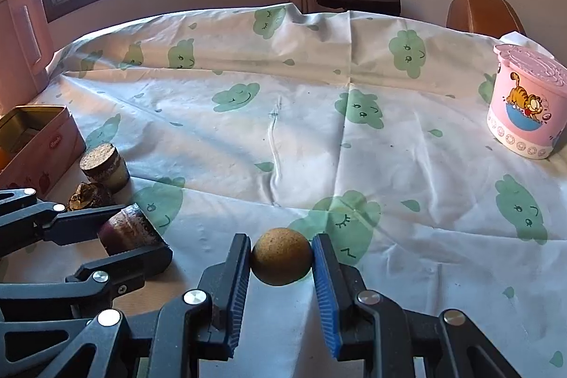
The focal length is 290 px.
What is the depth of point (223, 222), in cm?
17.1
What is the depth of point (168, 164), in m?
0.21
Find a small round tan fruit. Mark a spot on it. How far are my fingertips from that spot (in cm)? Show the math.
Where the fingertips would meet: at (280, 246), depth ≈ 12.9 cm
Small round tan fruit: at (281, 255), depth ≈ 10.8 cm
Forward = object depth − fingertip depth = 10.8 − 12.9 = -2.1 cm
Right of the fingertips ≈ 0.0 cm
Down from the fingertips ≈ -0.3 cm
Straight-line distance = √(forward² + right² + down²) = √((-2.1)² + 0.0² + (-0.3)²) = 2.1 cm
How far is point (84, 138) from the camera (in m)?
0.25
